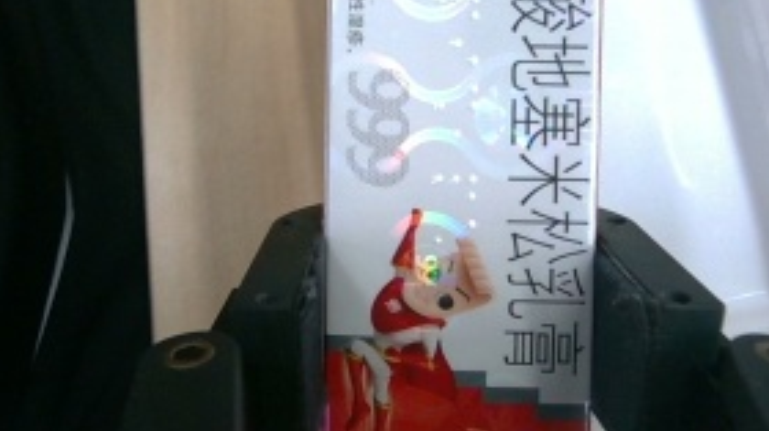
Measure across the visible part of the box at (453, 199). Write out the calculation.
Physical size ≈ 4.0 cm
Edges: (328, 197), (595, 202)
Apparent size = √((595 − 328)² + (202 − 197)²) = 267 px
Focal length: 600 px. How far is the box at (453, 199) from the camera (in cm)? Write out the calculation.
Distance from the camera = focal length × physical size ÷ apparent size = 600 × 4.0 ÷ 267 = 9.0 cm
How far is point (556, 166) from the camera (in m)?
0.09
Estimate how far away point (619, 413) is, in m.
0.08
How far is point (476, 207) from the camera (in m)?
0.09
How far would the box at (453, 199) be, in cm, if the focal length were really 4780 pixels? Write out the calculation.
Distance from the camera = focal length × physical size ÷ apparent size = 4780 × 4.0 ÷ 267 = 71.6 cm
